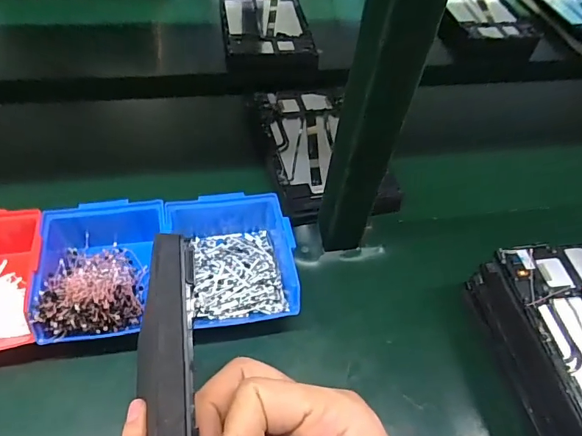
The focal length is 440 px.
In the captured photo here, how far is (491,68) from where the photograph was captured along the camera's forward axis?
913mm

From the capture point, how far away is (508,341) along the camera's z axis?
17.01 inches

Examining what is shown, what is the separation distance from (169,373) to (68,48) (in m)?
1.178

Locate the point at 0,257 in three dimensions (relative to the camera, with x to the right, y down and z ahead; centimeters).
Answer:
(-31.8, 4.4, 46.6)

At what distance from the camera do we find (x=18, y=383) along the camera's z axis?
0.393 meters

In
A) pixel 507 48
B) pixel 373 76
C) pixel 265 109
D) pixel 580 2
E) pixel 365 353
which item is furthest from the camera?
pixel 580 2

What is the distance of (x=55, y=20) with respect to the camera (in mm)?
1047

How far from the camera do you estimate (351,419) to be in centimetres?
17.2

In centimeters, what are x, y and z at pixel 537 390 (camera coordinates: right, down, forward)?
(22.4, 15.7, 39.6)

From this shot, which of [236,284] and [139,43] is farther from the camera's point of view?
[139,43]

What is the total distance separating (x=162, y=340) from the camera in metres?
0.165

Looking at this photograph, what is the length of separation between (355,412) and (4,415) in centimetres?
36.2

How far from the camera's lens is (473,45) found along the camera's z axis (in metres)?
0.910

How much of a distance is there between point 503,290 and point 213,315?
0.288 meters

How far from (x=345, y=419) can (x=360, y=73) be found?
0.274 m

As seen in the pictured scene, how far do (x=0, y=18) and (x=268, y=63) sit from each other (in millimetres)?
693

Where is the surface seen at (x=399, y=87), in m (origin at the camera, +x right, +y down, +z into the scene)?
(0.085, -0.101, 0.361)

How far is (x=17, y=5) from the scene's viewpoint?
1012 mm

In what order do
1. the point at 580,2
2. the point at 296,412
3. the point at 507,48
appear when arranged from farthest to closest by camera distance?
the point at 580,2 → the point at 507,48 → the point at 296,412

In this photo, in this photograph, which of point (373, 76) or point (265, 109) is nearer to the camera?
point (373, 76)

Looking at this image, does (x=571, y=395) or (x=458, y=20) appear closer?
(x=571, y=395)

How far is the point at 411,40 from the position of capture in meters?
0.334

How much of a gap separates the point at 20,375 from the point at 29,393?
0.024 meters
